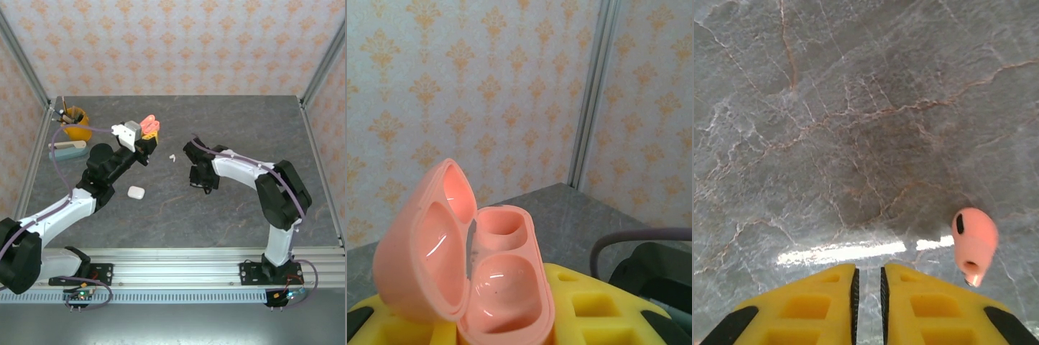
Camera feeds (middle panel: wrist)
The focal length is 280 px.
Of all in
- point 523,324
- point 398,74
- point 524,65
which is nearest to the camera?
point 523,324

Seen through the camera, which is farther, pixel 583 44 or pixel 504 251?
pixel 583 44

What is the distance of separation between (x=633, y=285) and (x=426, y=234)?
0.526ft

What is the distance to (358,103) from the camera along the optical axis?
428mm

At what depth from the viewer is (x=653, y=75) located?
0.693m

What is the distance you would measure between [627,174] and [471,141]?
17.65 inches

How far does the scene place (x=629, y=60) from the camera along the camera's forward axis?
727mm

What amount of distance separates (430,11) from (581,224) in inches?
20.94

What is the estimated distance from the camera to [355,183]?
1.532ft

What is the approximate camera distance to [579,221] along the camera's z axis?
0.687 metres

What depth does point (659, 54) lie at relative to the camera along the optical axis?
2.214 feet

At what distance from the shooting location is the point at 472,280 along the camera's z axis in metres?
0.068

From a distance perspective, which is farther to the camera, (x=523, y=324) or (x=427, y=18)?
(x=427, y=18)

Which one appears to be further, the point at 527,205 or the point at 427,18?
the point at 527,205

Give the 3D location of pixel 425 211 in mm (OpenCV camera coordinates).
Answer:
(-21, 9, 62)

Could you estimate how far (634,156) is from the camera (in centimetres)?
76.6

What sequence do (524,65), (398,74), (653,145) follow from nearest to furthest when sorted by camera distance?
1. (398,74)
2. (524,65)
3. (653,145)

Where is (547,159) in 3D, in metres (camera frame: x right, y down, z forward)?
(0.077, -0.037, 0.806)

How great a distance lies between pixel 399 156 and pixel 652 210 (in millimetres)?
635

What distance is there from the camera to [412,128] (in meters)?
0.504

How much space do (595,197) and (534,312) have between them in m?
0.854

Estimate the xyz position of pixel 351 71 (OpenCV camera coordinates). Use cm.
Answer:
(-25.3, -15.2, 40.6)

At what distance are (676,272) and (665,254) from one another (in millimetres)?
15
